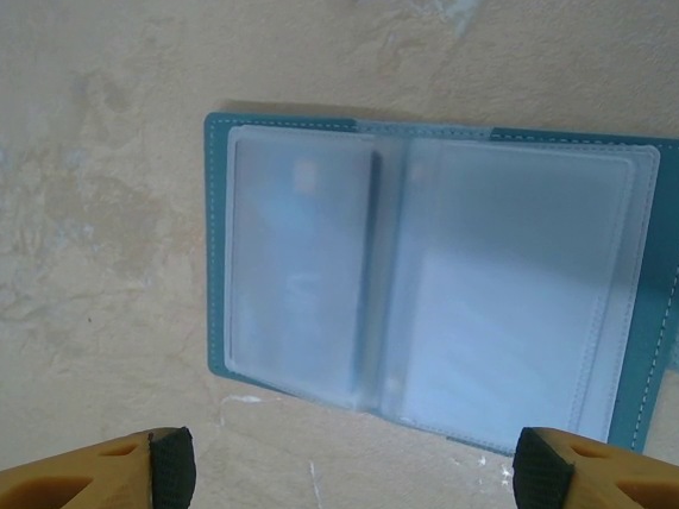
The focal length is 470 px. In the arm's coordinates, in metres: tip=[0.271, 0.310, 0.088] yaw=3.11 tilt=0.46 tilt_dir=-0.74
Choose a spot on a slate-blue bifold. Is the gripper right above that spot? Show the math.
Slate-blue bifold: pixel (447, 272)
Where the gripper would land: (425, 351)
Offset right in the picture ≈ 0.007 m
Offset up in the picture ≈ 0.027 m
Picture right, in the arm's axes = (cos(yaw), sin(yaw)) = (cos(3.11), sin(3.11)) = (-1.000, 0.032)
Picture up, in the arm's axes = (-sin(yaw), cos(yaw)) = (-0.032, -1.000)
Move = offset right · picture right + offset up · picture up = 0.007 · (-1.000, 0.032) + 0.027 · (-0.032, -1.000) = (-0.008, -0.027) m
Goal = tip + move = (0.271, 0.310) + (-0.008, -0.027) = (0.263, 0.283) m
Length of the move = √((-0.008)² + (-0.027)²) = 0.028 m
Lined up (within 0.02 m)? 0.028 ≥ 0.02, so no
